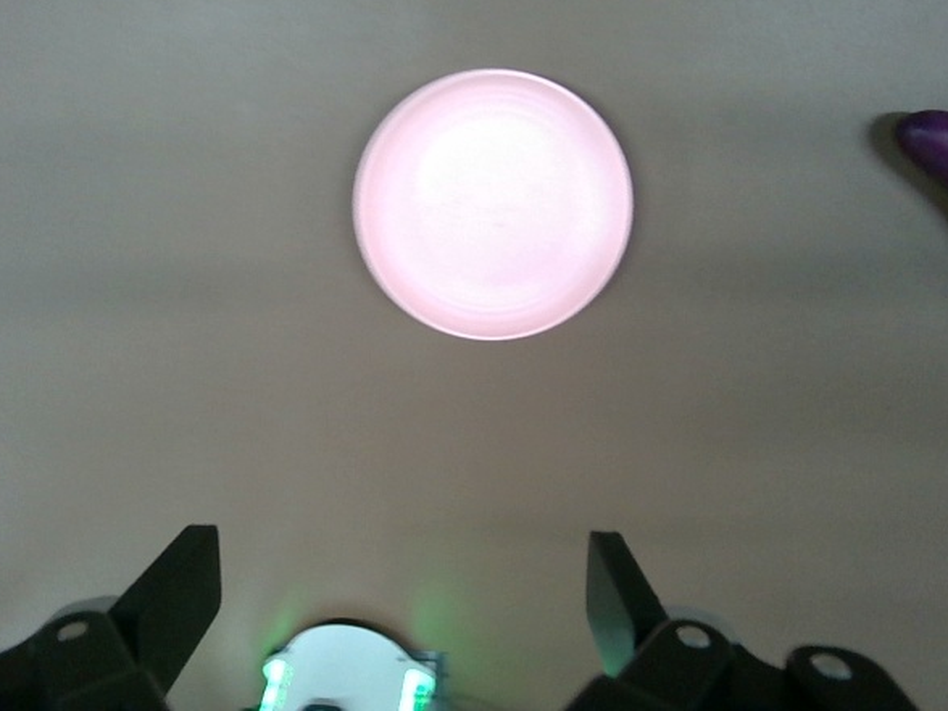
The sideways and vertical offset from the gripper's axis to the purple eggplant @ (924, 134) is 319 mm to the right and 167 mm up.
The side offset from the fingertips to the pink plate @ (494, 199) works out to 47 mm to the right.
The gripper's remaining advance to be level with the purple eggplant @ (924, 134) is 251 mm.
